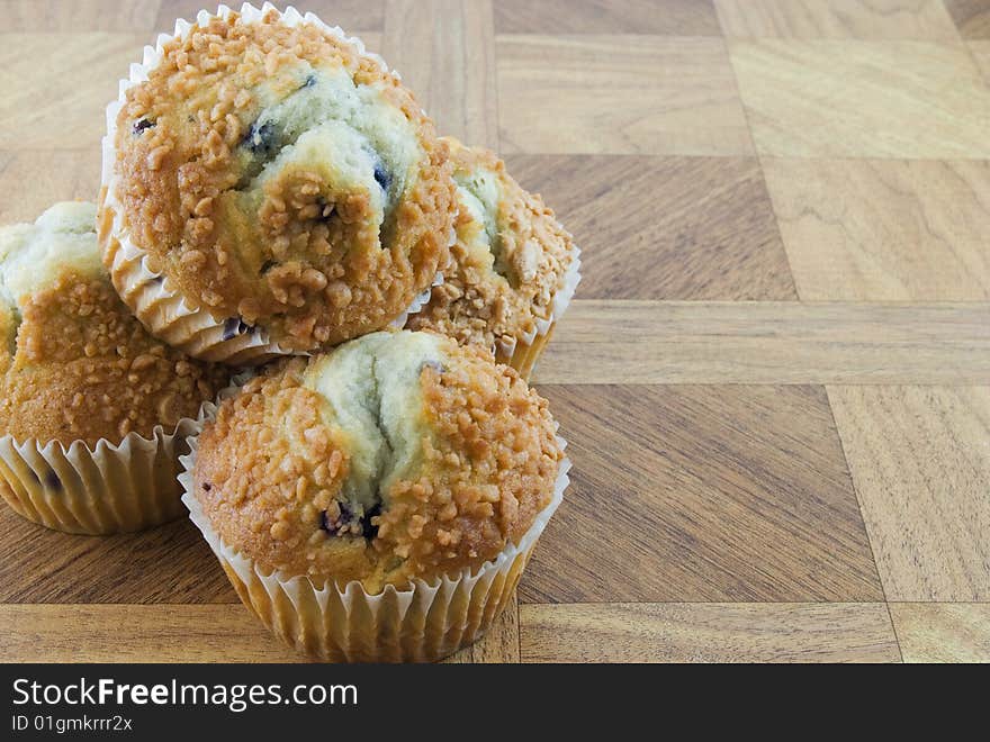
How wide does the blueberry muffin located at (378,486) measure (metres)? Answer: about 0.071 metres
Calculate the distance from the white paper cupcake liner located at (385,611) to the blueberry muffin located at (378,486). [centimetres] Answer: about 2.7 centimetres
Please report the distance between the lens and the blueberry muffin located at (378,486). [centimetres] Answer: about 35.4 centimetres
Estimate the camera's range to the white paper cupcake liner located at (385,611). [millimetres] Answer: about 363 millimetres
